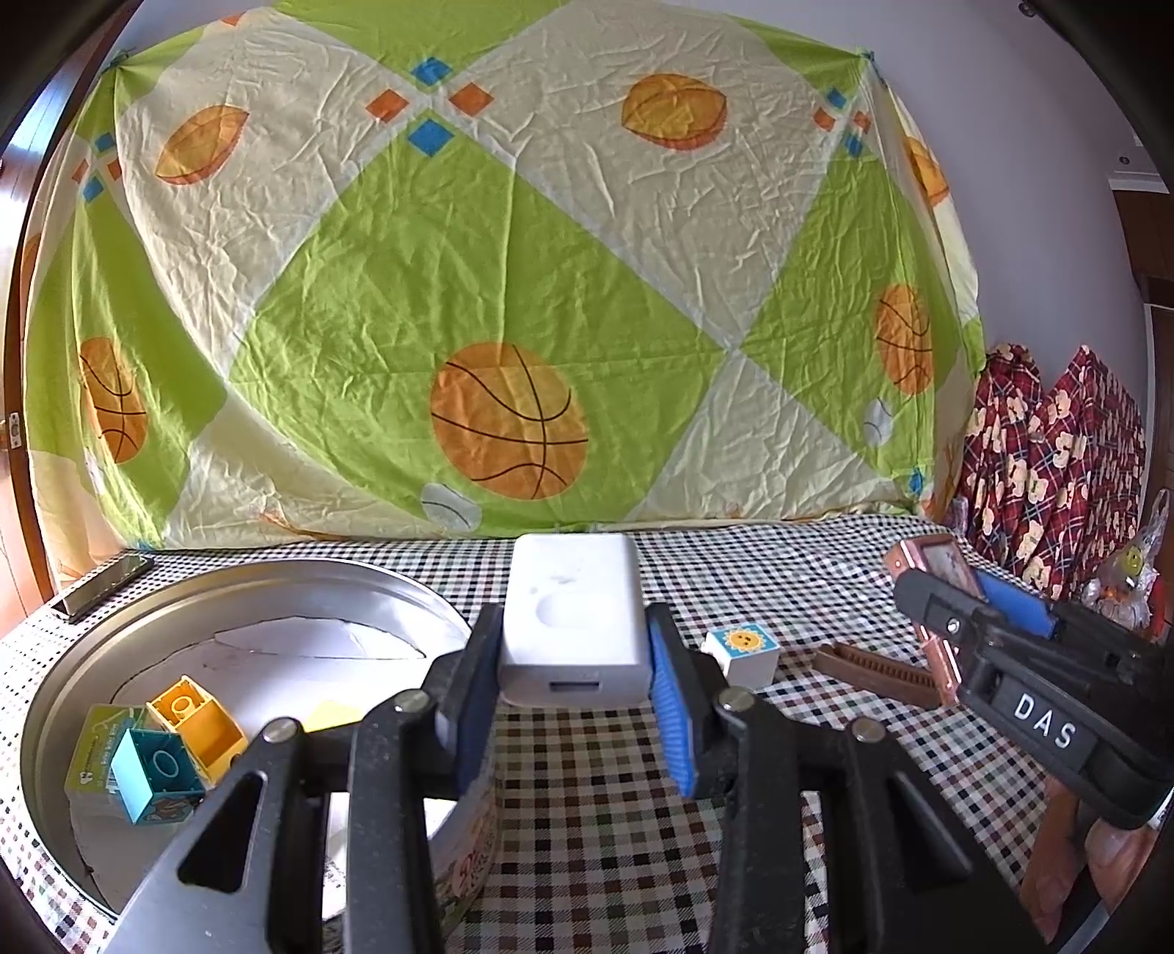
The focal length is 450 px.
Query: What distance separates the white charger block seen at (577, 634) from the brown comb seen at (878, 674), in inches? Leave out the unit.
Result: 9.6
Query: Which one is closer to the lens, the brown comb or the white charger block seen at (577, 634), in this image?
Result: white charger block
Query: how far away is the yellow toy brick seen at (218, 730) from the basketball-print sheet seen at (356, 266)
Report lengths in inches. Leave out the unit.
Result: 15.5
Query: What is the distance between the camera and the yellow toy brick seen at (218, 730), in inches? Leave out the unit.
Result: 5.7
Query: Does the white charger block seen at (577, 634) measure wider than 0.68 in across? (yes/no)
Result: Yes.
